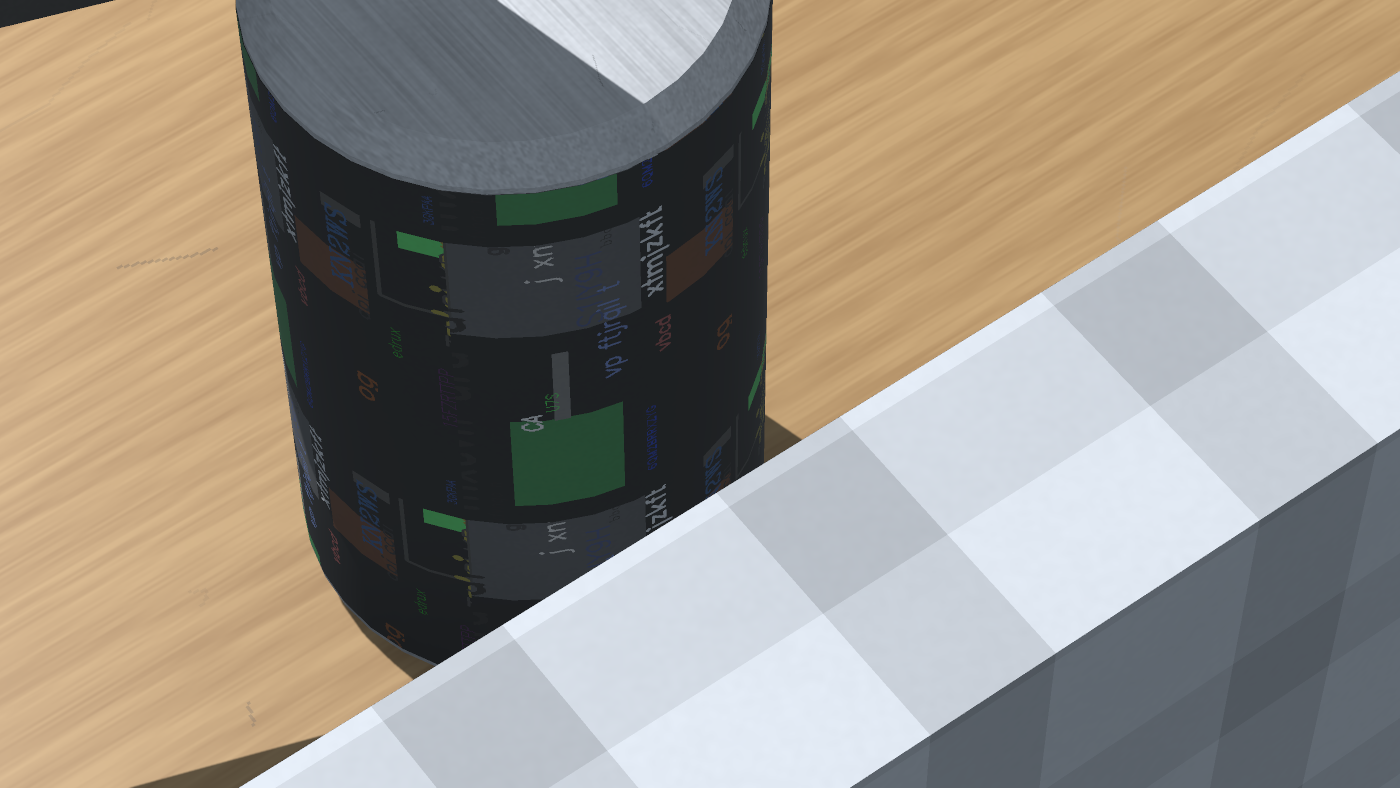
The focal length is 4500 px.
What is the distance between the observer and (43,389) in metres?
0.662

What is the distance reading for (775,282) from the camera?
0.672 m

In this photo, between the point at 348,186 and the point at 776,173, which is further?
the point at 776,173

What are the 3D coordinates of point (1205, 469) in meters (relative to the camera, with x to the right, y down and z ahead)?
(0.029, 0.004, 0.260)

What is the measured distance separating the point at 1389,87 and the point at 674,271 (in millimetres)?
288

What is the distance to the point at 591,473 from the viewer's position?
1.927 feet

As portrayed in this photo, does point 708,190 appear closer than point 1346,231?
No

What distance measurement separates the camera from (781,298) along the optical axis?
67.1 centimetres

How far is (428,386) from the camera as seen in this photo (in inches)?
22.49

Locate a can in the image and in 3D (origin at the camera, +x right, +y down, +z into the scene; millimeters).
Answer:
(510, 284), at (-23, -13, 550)

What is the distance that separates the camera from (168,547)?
646mm

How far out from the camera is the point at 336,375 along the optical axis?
0.583m

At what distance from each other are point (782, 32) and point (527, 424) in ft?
0.467

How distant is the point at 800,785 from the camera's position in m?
0.248

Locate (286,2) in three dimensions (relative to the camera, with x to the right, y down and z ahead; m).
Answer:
(-0.050, -0.047, 0.546)

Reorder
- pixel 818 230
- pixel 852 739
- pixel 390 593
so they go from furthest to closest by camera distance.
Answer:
pixel 818 230
pixel 390 593
pixel 852 739

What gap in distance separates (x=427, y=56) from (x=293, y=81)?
0.054 ft

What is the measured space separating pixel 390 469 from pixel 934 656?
34.3cm
